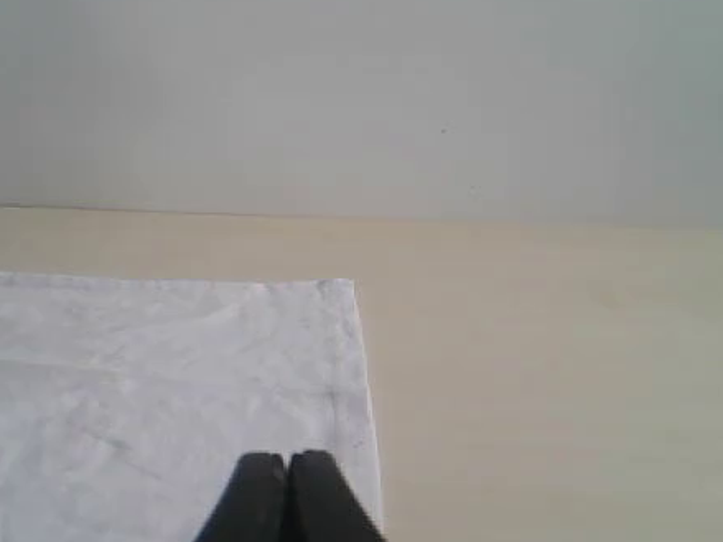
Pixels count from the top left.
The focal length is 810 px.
Distance from the claw tips to the hem @ <348, 355> is estimated at 15.3 inches.
